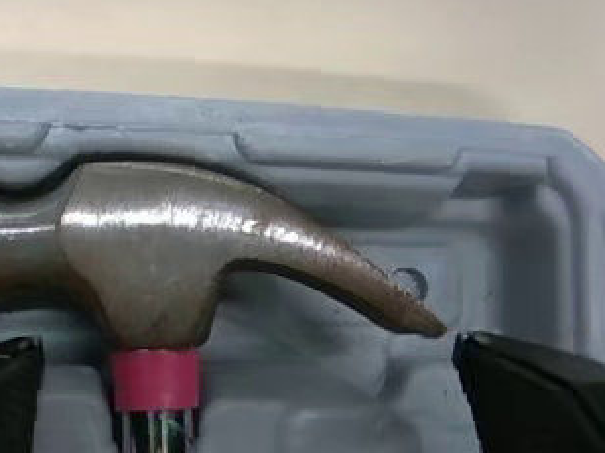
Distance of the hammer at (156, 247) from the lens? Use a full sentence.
From the lens, the hammer at (156, 247) is about 105 mm away.
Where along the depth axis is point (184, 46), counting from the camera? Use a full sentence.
The distance between the lens and point (184, 46) is 133 mm.
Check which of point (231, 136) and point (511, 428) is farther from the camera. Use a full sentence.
From the camera's viewpoint, the farther of point (231, 136) and point (511, 428) is point (231, 136).
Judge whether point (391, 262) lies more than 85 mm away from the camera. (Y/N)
Y
